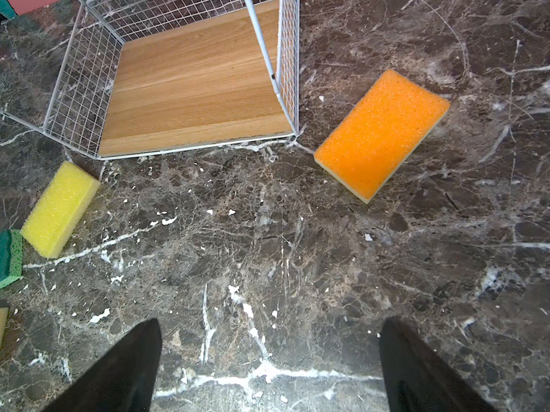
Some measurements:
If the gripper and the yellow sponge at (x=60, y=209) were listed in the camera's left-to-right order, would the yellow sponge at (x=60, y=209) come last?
no
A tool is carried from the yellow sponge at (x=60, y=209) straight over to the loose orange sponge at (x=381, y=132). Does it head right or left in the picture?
right
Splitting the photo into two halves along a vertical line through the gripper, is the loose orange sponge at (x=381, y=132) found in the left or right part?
right
